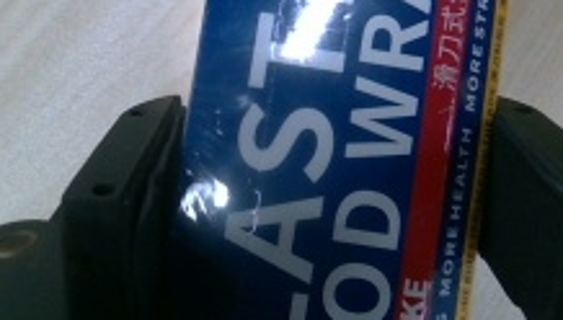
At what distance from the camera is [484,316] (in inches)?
5.84

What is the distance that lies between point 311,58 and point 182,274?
0.036 m

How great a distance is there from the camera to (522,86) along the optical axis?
0.481 ft

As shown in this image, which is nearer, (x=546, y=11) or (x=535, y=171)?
(x=535, y=171)

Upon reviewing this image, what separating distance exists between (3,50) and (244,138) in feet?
0.253

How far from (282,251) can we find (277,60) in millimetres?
26

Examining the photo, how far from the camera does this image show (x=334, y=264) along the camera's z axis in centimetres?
7.9

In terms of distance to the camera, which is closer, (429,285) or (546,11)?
(429,285)

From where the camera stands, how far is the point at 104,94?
129 mm

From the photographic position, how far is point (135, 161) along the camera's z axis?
76 mm

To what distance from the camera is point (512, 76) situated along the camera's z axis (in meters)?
0.146

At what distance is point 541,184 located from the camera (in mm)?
73

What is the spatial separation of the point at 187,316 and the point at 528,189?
5.0cm

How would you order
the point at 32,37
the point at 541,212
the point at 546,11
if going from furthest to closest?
1. the point at 546,11
2. the point at 32,37
3. the point at 541,212

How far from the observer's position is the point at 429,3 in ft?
0.253

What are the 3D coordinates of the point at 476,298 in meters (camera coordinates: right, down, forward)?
(0.049, 0.035, 0.147)

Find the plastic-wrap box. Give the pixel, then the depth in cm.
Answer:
[344,112], 7.8 cm

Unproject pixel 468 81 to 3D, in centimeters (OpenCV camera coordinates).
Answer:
(2.7, -1.1, 7.9)
